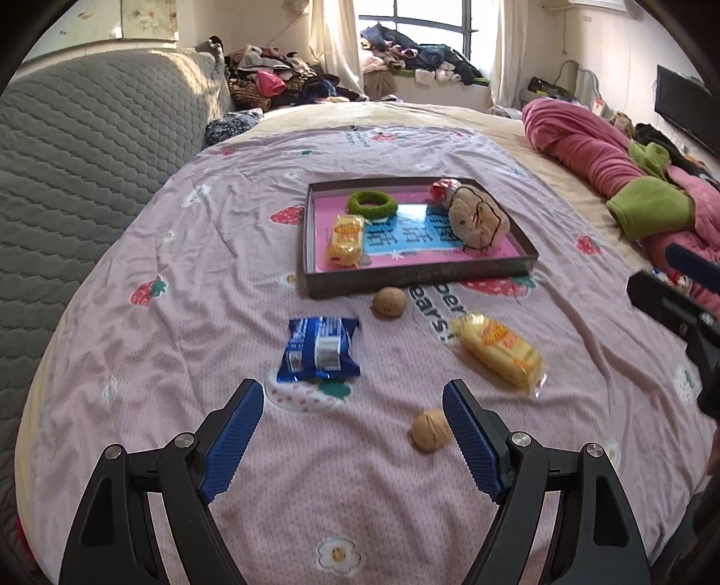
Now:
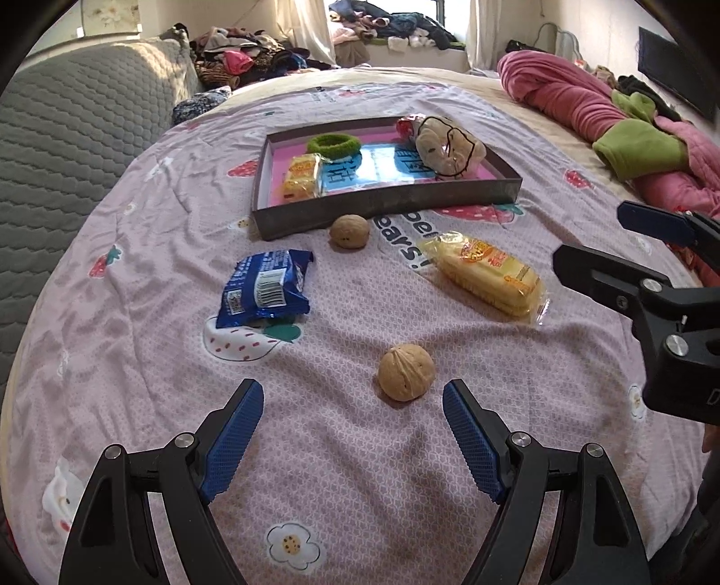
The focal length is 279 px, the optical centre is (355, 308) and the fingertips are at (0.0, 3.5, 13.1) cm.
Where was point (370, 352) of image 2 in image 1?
[405, 411]
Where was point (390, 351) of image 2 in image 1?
[424, 415]
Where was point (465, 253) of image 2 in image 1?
[486, 335]
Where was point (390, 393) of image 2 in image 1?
[420, 444]
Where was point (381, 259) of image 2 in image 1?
[415, 330]
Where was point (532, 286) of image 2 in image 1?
[534, 365]
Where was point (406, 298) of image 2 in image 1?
[435, 367]
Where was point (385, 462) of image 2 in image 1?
[416, 494]
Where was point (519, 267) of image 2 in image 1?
[526, 348]
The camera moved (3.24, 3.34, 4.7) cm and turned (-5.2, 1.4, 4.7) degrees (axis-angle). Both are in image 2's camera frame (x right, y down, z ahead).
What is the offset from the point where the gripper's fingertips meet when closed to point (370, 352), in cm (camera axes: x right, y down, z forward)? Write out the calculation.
In image 1: (405, 411)
Lens distortion: too large to triangulate
Depth by eye ≈ 17.3 cm
Right of the camera = (x - centre x) × depth / focal length = (370 - 355) × 17.3 / 279 = 0.9 cm
Down from the camera = (y - centre y) × depth / focal length = (352 - 308) × 17.3 / 279 = 2.7 cm
From the fingertips = (right, down, depth) - fingertips = (0.9, 2.7, 17.3) - (0.0, 3.5, 13.1) = (0.9, -0.8, 4.2) cm
Would the fingertips close on that exact spot? no
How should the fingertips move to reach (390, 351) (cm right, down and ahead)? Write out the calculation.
In image 1: (424, 415)
Lens distortion: too large to triangulate
Depth by eye ≈ 15.4 cm
Right of the camera = (x - centre x) × depth / focal length = (390 - 355) × 15.4 / 279 = 1.9 cm
Down from the camera = (y - centre y) × depth / focal length = (351 - 308) × 15.4 / 279 = 2.4 cm
From the fingertips = (right, down, depth) - fingertips = (1.9, 2.4, 15.4) - (0.0, 3.5, 13.1) = (1.9, -1.1, 2.3) cm
Would the fingertips close on that exact spot? no
